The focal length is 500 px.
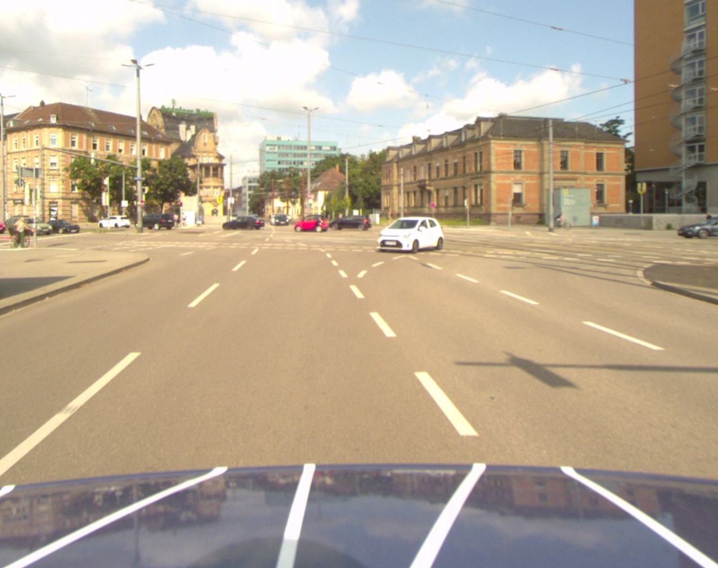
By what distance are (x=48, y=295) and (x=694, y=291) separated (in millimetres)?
13818

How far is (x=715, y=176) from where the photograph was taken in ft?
216

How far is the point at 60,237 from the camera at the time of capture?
112ft

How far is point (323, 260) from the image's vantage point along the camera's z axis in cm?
1716

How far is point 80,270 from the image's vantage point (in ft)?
48.1

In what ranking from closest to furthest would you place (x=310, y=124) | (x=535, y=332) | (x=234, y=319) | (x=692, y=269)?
(x=535, y=332) → (x=234, y=319) → (x=692, y=269) → (x=310, y=124)

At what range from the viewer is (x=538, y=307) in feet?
31.3

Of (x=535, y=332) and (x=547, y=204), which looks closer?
(x=535, y=332)

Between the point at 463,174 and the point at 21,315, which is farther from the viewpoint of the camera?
the point at 463,174

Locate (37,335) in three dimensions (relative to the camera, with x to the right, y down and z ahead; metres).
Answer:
(-4.77, 0.76, 7.14)

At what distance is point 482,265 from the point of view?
16362 millimetres

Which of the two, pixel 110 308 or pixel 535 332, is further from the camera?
pixel 110 308

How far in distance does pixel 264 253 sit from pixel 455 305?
13.1m

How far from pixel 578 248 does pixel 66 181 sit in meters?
75.6

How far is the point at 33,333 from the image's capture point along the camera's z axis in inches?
285

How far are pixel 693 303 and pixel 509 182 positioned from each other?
53.2 meters

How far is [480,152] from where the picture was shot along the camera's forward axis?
63590 mm

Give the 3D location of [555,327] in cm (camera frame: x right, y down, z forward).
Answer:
(285, 59, 791)

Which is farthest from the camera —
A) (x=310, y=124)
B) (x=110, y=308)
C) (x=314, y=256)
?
(x=310, y=124)

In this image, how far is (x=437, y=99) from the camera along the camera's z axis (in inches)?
844

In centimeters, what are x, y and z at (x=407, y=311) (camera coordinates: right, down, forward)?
(77, 42, 874)

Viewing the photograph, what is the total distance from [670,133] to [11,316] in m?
81.1

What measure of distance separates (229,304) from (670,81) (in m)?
79.3
